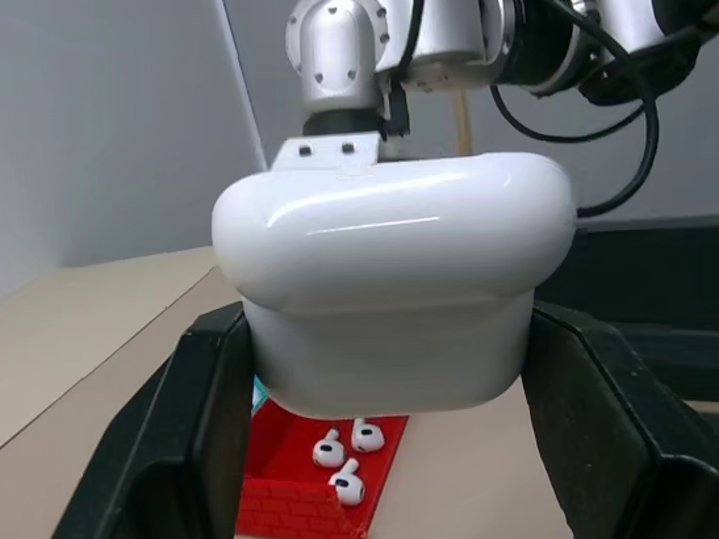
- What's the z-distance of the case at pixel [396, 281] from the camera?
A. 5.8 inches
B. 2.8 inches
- B. 2.8 inches
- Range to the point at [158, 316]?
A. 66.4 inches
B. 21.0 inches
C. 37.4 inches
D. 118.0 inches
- B. 21.0 inches
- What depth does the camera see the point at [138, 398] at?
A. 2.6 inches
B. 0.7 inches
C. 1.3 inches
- A. 2.6 inches
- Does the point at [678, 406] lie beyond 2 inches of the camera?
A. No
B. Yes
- B. Yes
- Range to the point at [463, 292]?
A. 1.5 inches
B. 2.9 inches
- B. 2.9 inches
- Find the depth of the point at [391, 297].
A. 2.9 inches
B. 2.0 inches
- A. 2.9 inches
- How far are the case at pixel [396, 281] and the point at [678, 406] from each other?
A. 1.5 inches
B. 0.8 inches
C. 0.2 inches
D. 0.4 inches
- A. 1.5 inches
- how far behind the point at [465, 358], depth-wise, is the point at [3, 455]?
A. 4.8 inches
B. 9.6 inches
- B. 9.6 inches
